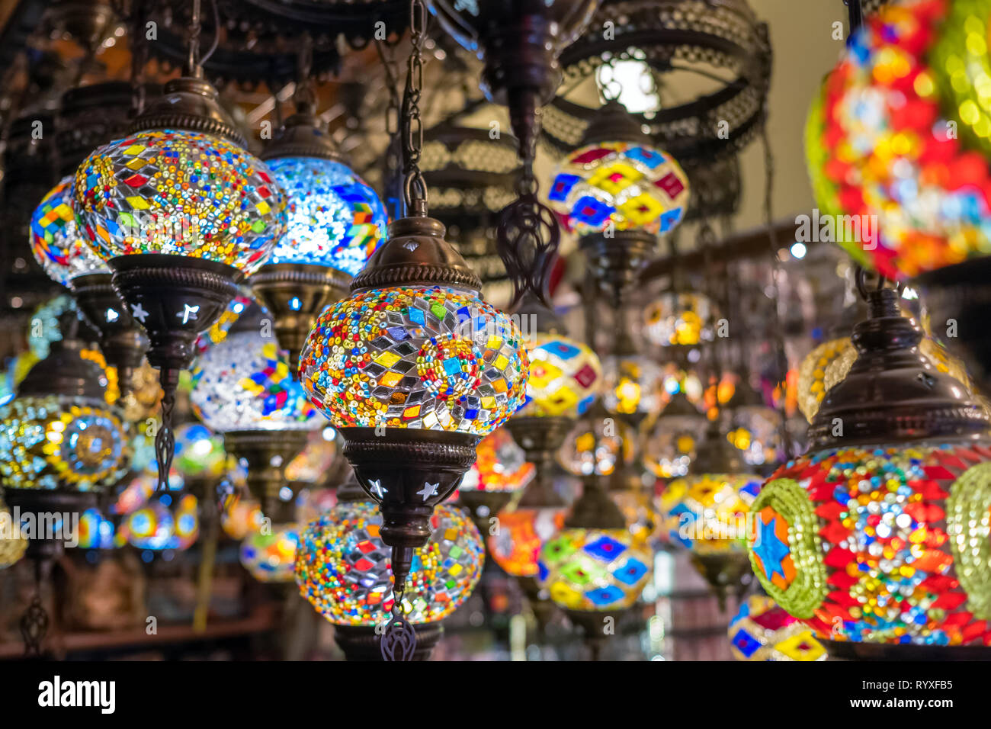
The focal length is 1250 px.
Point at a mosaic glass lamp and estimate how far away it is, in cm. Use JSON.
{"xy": [177, 224], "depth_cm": 93.9}
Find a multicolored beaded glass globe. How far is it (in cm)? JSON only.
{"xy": [415, 361], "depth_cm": 87.0}
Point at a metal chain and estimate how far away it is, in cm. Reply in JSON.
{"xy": [775, 294], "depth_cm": 126.6}
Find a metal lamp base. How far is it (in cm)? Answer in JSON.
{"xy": [372, 646], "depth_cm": 108.9}
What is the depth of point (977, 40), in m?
0.62
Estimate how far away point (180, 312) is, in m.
0.97
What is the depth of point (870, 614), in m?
0.82
